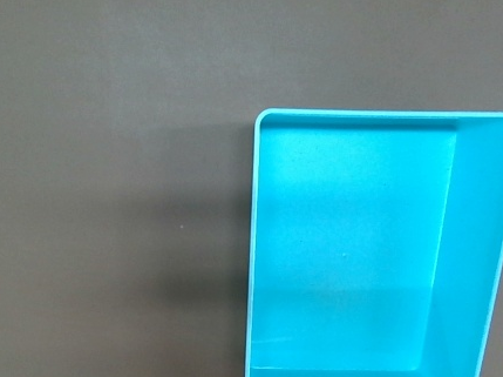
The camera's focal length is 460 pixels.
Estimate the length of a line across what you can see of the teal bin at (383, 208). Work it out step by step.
Physical size ≈ 25.2 cm
Edges: (250, 265), (500, 271)
Size in the image = √((500 − 250)² + (271 − 265)²) = 250 px
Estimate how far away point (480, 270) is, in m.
0.453
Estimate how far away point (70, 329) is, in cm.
56.1
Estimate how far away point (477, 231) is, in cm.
45.6
